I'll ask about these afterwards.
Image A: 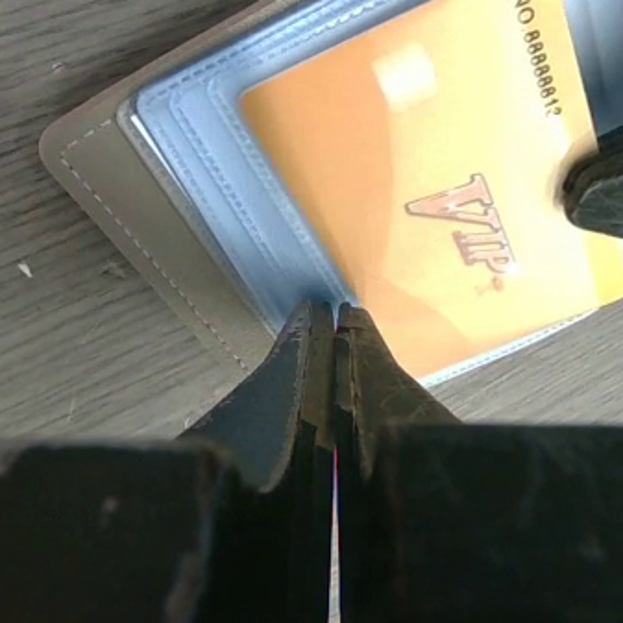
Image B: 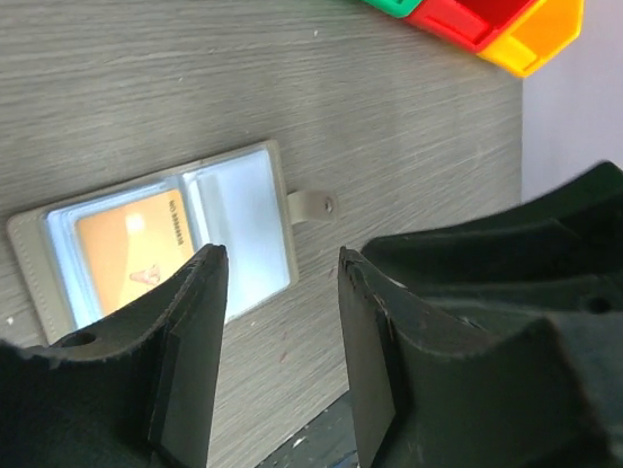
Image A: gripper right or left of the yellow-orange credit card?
Left.
